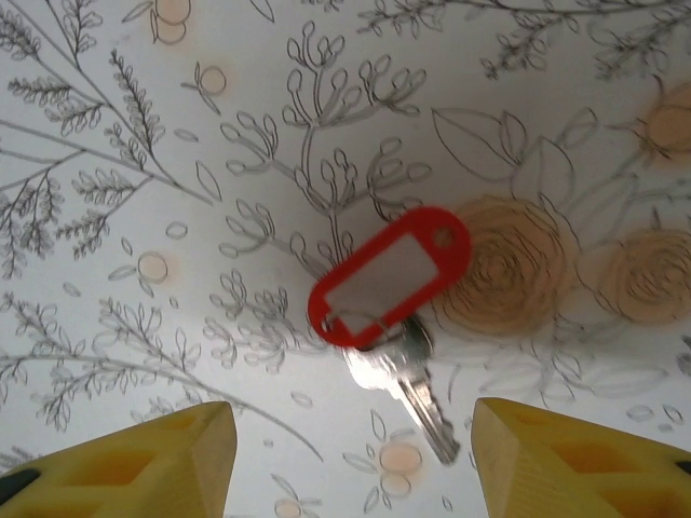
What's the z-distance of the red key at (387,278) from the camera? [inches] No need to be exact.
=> approx. 4 inches
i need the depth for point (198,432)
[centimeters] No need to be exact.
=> approx. 8 centimeters
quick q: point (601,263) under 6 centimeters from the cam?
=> no
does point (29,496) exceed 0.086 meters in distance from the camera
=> no
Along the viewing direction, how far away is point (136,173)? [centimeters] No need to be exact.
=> approx. 12 centimeters
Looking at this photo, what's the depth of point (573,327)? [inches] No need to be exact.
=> approx. 5 inches
